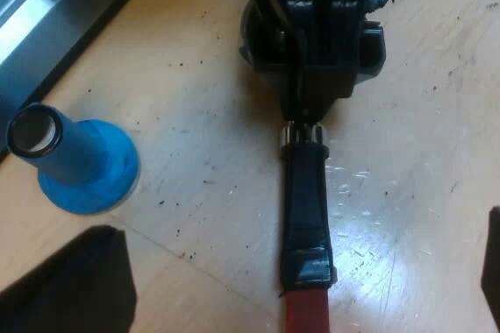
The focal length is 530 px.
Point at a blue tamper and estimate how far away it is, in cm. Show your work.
Location: (82, 167)
Endpoints: (58, 206), (82, 120)
Apparent span = sqrt((82 - 58)**2 + (206 - 120)**2) = 89 px
Real span ~ 4.5 cm
Depth = focal length * real span / apparent span = 530 * 4.5 / 89 = 26.8 cm
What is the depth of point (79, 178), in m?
0.256
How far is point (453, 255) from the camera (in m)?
0.276
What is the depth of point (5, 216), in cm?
28.0
